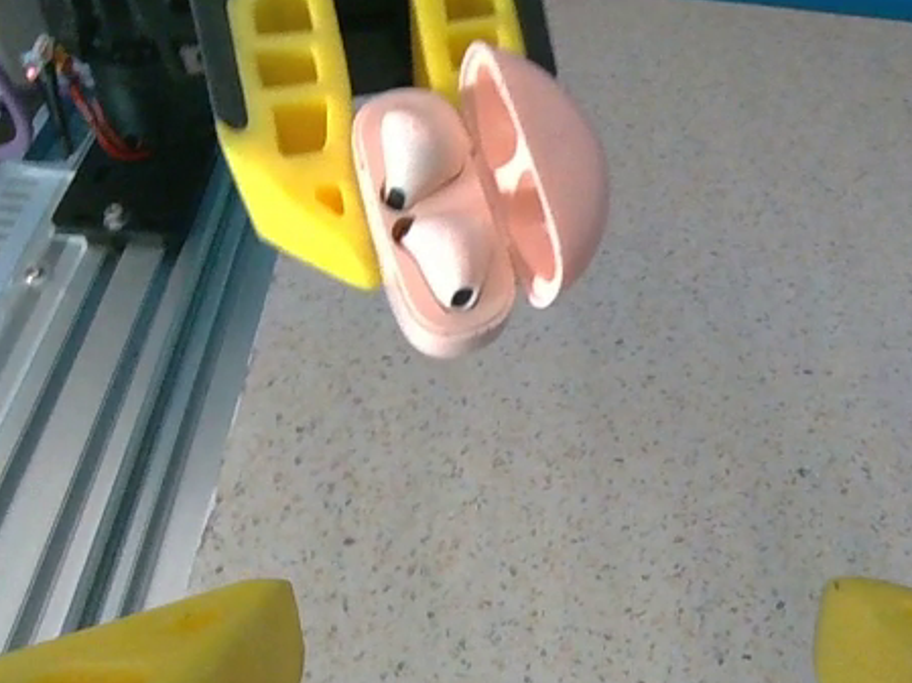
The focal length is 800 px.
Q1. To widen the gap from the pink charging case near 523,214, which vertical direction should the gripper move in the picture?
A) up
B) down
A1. B) down

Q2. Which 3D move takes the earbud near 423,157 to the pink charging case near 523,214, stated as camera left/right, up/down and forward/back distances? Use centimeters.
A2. right 1.7 centimetres, down 0.9 centimetres, forward 0.2 centimetres

